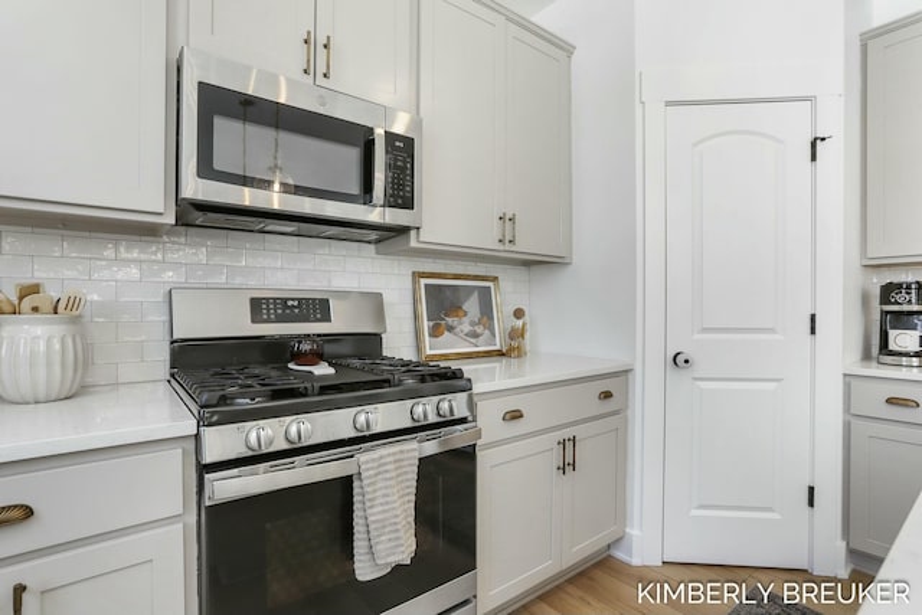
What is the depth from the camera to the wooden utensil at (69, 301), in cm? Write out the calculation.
Edge pixels: (56, 303), (86, 303)
Actual size parallel to the image plane ~ 7.7 cm
Size in the image = 86 - 56 = 30 px
Focal length ~ 500 px
Depth = focal length * actual size / size in the image = 500 * 7.7 / 30 = 128.3 cm
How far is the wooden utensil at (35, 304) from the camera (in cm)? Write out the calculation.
Edge pixels: (20, 303), (55, 303)
Actual size parallel to the image plane ~ 9.0 cm
Size in the image = 55 - 20 = 35 px
Depth = focal length * actual size / size in the image = 500 * 9.0 / 35 = 128.6 cm
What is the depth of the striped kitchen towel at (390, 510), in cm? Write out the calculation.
Edge pixels: (386, 445), (385, 574)
Actual size parallel to the image plane ~ 33.6 cm
Size in the image = sqrt((386 - 385)**2 + (574 - 445)**2) = 129 px
Depth = focal length * actual size / size in the image = 500 * 33.6 / 129 = 130.2 cm
